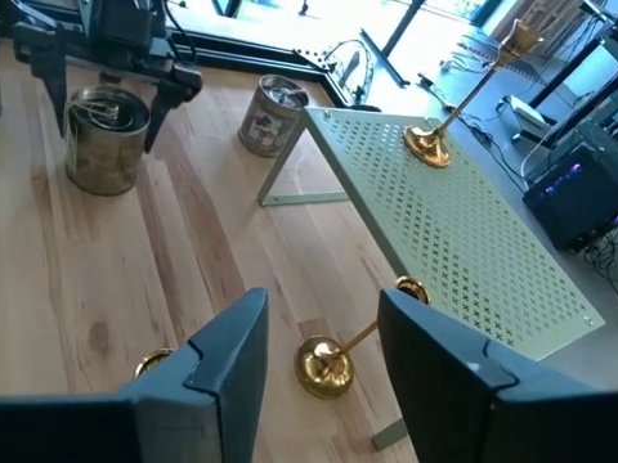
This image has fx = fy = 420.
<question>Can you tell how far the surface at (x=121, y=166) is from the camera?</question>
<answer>Looks like 42.8 cm.</answer>
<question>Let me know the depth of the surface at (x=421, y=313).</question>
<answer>It's about 8.9 cm away.</answer>
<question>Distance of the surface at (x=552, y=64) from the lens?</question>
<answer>Somewhere near 473.7 cm.</answer>
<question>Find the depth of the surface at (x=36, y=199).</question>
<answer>Around 41.0 cm.</answer>
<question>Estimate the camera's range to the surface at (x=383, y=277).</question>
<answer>Its depth is about 56.7 cm.</answer>
